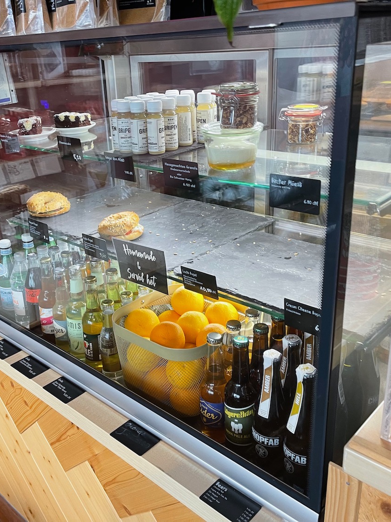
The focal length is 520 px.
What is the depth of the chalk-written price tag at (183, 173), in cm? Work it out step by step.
Opposite edges: (163, 173), (198, 174)
Actual span ≈ 8.0 cm
Apparent span = √((198 − 163)² + (174 − 173)²) = 35 px
Depth = focal length × actual span ÷ apparent span = 520 × 8.0 ÷ 35 = 118.9 cm
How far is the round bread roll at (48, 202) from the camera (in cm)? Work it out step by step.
Opposite edges: (26, 204), (70, 204)
Actual span ≈ 13.8 cm
Apparent span = 70 − 26 = 44 px
Depth = focal length × actual span ÷ apparent span = 520 × 13.8 ÷ 44 = 163.1 cm
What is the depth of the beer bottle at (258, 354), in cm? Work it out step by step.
Opposite edges: (262, 322), (256, 395)
Actual span ≈ 15.9 cm
Apparent span = √((262 − 256)² + (395 − 322)²) = 73 px
Depth = focal length × actual span ÷ apparent span = 520 × 15.9 ÷ 73 = 113.3 cm
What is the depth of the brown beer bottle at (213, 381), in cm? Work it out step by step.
Opposite edges: (213, 332), (212, 439)
Actual span ≈ 24.1 cm
Apparent span = √((213 − 212)² + (439 − 332)²) = 107 px
Depth = focal length × actual span ÷ apparent span = 520 × 24.1 ÷ 107 = 117.1 cm
